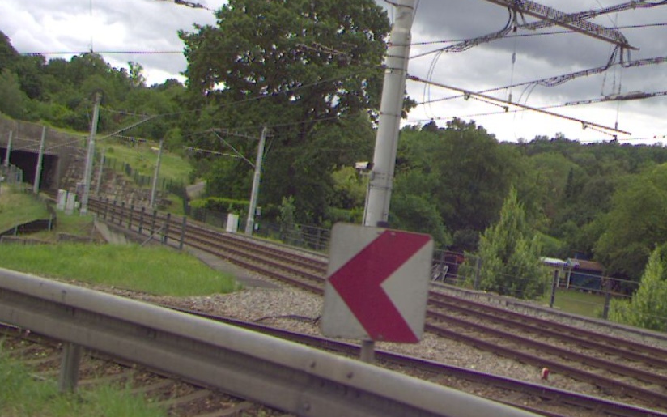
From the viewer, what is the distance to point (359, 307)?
11.8ft

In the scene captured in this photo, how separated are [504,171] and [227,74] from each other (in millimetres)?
23610

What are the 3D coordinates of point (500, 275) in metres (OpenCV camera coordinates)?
(8.85, 3.43, 41.37)

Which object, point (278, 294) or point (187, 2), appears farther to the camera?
point (278, 294)

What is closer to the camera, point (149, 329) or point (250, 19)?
point (149, 329)

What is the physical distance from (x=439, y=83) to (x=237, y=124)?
43566 millimetres

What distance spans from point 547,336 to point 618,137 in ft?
15.2

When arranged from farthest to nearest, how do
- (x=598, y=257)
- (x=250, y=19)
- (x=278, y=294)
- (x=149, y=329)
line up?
(x=598, y=257) → (x=250, y=19) → (x=278, y=294) → (x=149, y=329)

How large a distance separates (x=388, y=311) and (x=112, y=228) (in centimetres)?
3664

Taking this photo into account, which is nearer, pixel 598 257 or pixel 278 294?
pixel 278 294

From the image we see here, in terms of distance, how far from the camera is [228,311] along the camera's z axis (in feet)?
52.8

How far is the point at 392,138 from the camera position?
49.1 feet

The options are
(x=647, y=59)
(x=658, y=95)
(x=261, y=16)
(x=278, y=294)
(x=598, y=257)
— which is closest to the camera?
(x=658, y=95)

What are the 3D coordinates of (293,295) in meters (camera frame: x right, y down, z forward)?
(-0.91, 2.02, 19.61)

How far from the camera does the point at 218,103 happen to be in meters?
70.2

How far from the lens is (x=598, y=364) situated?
540 inches

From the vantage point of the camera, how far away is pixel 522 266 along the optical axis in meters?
41.1

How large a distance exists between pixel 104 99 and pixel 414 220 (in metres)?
26.7

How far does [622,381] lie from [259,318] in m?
7.05

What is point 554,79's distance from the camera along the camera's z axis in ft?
65.0

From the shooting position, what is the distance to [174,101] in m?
65.0

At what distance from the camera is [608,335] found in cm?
1784

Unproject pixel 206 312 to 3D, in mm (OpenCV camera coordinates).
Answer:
(-2355, 1900, 15850)
